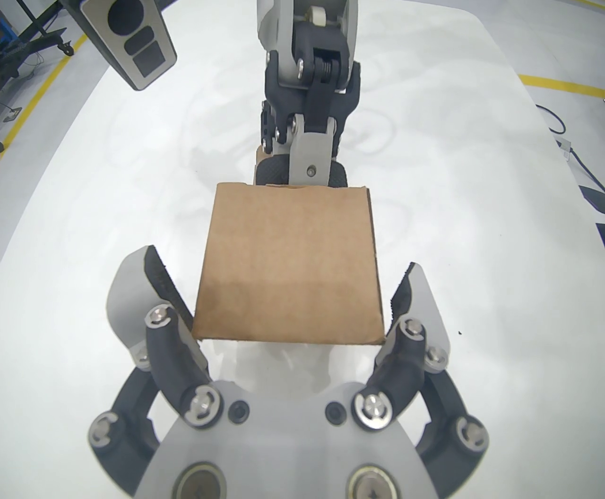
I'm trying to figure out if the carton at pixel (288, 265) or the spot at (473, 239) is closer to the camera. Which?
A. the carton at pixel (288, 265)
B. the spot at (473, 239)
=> A
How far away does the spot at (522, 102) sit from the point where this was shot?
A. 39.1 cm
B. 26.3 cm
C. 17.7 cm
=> B
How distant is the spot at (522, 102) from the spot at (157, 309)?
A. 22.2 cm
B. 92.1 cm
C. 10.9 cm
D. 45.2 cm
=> D
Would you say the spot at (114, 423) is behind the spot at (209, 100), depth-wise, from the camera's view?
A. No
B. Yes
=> A
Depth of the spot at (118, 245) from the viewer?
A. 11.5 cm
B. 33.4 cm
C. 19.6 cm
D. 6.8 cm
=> C
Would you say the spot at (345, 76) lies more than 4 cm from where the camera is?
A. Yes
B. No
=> A
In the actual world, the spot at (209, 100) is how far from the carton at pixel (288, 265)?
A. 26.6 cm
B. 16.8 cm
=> A
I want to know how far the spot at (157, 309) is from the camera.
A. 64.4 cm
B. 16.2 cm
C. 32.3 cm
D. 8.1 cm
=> D
